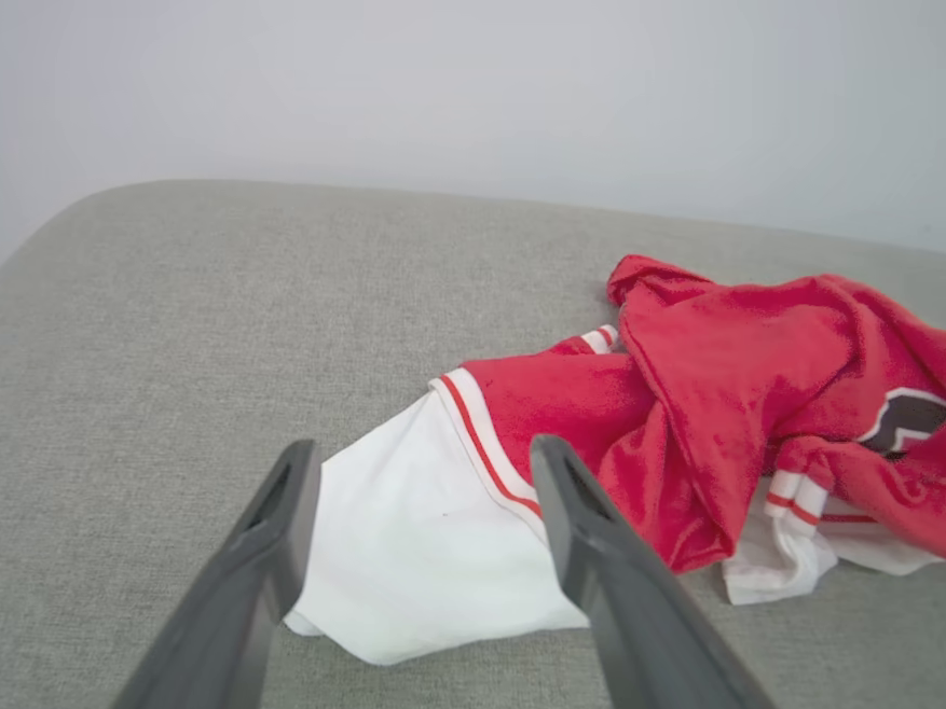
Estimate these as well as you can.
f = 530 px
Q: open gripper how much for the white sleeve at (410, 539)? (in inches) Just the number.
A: 3.5
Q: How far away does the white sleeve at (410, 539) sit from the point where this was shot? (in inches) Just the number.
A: 8.2
